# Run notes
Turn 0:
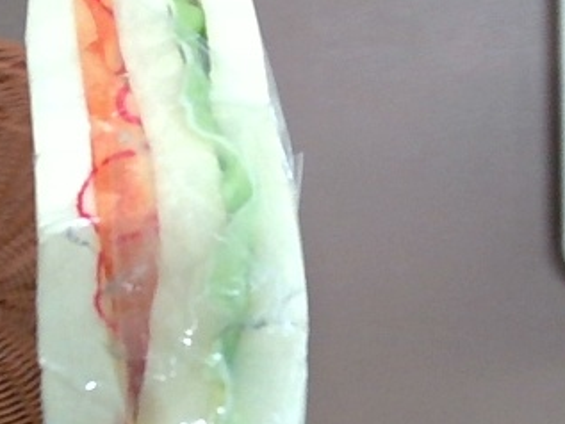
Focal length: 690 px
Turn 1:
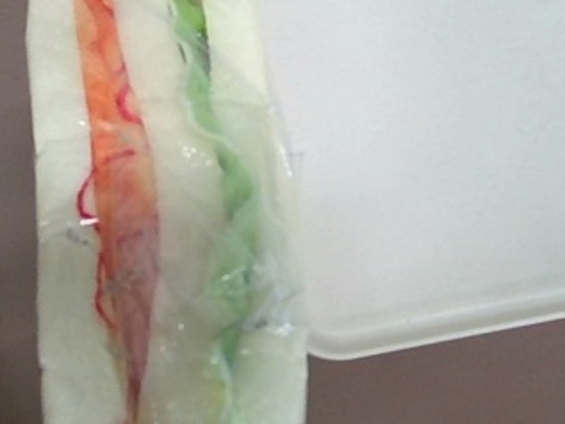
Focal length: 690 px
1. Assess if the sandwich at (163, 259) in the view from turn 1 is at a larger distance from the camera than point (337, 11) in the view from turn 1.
no
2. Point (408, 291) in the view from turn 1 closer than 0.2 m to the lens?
no
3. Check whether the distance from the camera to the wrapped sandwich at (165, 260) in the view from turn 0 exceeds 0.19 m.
no
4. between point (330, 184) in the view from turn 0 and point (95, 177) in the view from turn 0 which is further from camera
point (330, 184) in the view from turn 0
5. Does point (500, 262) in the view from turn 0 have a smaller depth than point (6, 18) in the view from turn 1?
no
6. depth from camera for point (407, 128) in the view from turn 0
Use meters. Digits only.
0.398
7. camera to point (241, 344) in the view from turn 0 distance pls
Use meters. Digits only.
0.101
